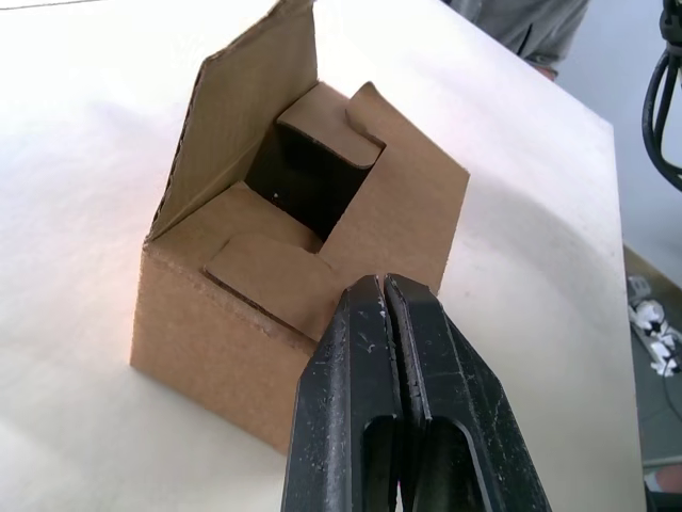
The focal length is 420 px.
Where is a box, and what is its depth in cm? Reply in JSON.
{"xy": [252, 219], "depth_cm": 10.9}
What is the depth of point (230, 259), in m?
0.094
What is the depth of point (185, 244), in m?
0.093
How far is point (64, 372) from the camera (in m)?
0.119
